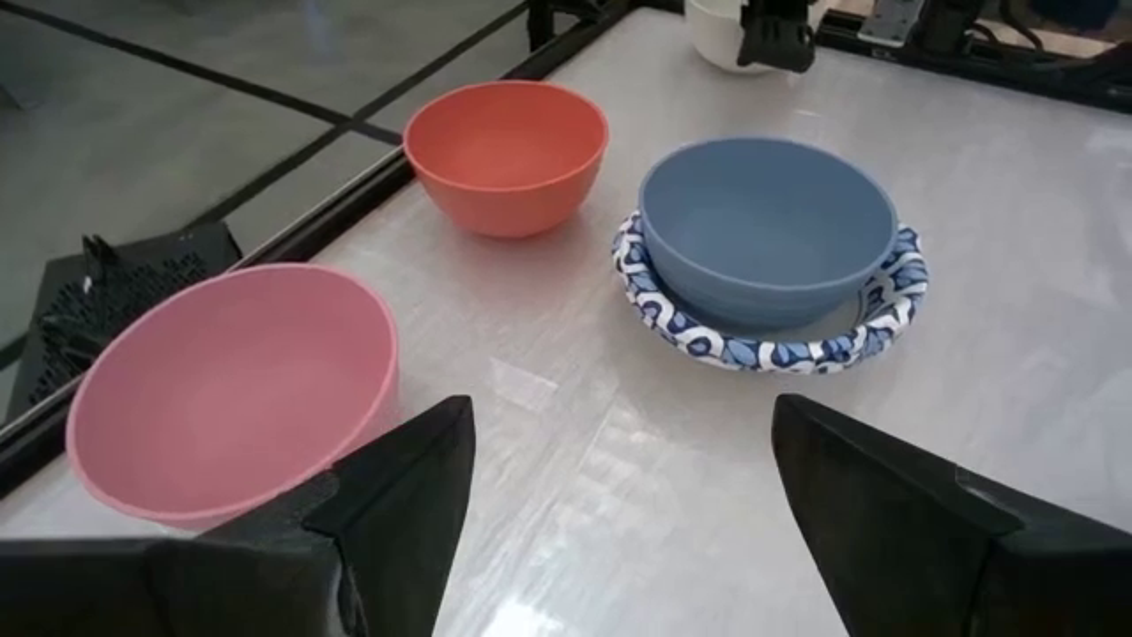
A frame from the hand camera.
(1) Down or up in the picture: which way must the red bowl seen at (504, 140) go to end up at the pink bowl seen at (237, 390)?
Solution: down
(2) Robot gripper fingers open to 3.2in: is the blue bowl seen at (768, 218) too wide to fit between them? (Y/N)
Solution: Y
(3) The blue bowl seen at (768, 218) is the target. Which way does the pink bowl seen at (237, 390) have to move in the image to reach it, right or left?
Solution: right
(4) From the camera's view, to reach the blue bowl seen at (768, 218), which way must the red bowl seen at (504, 140) travel horizontally?
Solution: right
